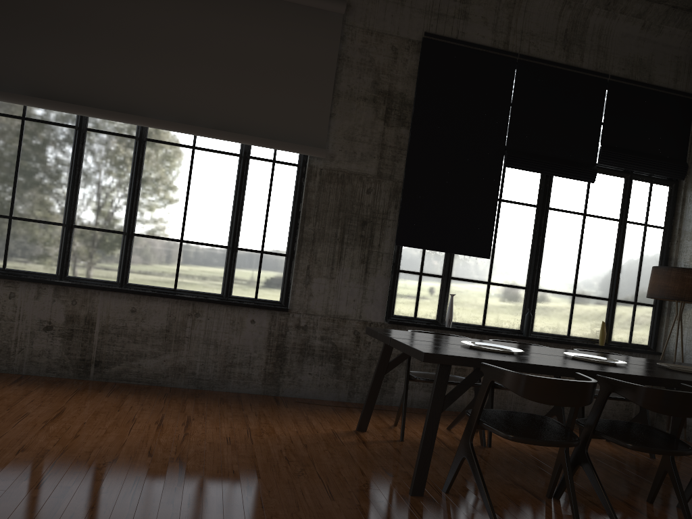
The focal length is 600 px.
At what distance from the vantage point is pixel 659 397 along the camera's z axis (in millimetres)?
3958

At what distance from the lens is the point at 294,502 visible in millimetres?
3764

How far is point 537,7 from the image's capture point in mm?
7281

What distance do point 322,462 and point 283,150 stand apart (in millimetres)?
3470

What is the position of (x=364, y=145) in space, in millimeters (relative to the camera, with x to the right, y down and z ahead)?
(214, -1535, 6902)

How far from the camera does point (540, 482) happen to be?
4871 mm

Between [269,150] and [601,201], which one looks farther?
[601,201]

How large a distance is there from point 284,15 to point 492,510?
5.42 metres

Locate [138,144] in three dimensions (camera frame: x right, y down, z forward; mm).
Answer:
(-2231, -1437, 6431)

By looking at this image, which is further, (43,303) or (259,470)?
(43,303)

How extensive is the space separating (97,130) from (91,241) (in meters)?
1.18

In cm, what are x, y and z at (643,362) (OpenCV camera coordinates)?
(289, 81, 581)

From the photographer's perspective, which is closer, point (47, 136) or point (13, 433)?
point (13, 433)

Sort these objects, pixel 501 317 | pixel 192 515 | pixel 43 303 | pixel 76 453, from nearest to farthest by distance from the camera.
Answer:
pixel 192 515 → pixel 76 453 → pixel 43 303 → pixel 501 317

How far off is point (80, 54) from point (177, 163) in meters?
1.44

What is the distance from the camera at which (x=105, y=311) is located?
6356 millimetres

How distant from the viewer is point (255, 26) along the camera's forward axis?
6536 mm

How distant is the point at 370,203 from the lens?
694cm

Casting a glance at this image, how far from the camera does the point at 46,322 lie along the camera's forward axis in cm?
624

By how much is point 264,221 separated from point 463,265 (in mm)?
2477

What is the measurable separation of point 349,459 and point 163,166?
3777 mm

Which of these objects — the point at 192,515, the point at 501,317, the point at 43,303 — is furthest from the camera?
the point at 501,317

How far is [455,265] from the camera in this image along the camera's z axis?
24.0 feet
